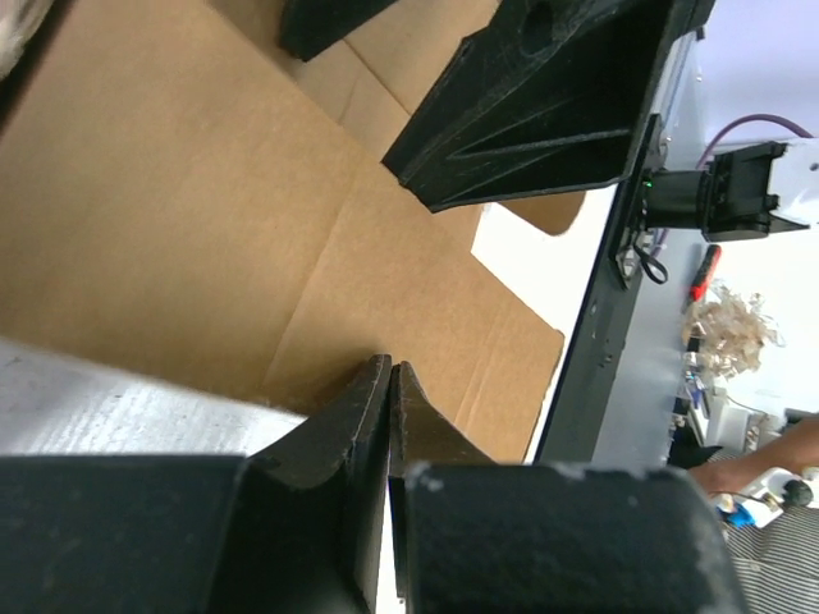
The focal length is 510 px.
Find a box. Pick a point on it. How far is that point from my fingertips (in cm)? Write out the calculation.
Where the fingertips would meet: pixel (389, 370), depth ≈ 14.9 cm
Box: pixel (202, 237), depth ≈ 10.9 cm
Forward = object depth - fingertip depth = 10.9 - 14.9 = -4.0 cm
Right of the fingertips ≈ -3.9 cm
Down from the fingertips ≈ -3.4 cm
Distance = √(forward² + right² + down²) = √((-4.0)² + (-3.9)² + (-3.4)²) = 6.5 cm
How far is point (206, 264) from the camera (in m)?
0.111
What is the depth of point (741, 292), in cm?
94.3
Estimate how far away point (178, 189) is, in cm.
10.2
